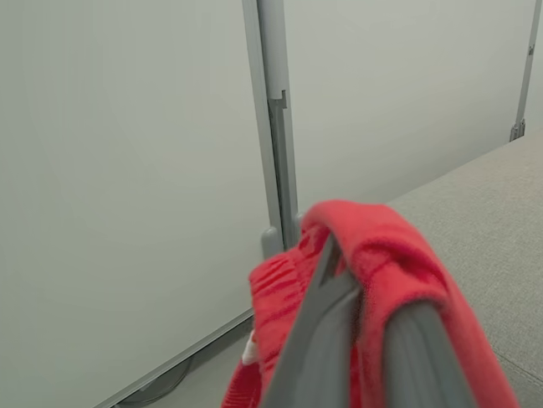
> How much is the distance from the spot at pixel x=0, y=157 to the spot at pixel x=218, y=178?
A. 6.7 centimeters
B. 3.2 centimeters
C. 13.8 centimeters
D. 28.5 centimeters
D
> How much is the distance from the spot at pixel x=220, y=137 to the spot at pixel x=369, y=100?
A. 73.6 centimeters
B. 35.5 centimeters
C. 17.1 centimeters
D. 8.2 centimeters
B
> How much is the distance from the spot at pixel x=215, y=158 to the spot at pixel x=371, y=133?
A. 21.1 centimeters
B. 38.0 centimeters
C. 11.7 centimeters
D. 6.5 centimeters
B
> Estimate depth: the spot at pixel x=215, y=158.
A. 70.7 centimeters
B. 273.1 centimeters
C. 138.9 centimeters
A
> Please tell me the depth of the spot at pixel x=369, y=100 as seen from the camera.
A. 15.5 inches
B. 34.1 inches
B
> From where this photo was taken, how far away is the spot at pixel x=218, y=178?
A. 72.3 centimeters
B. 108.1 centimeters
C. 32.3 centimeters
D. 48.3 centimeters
A
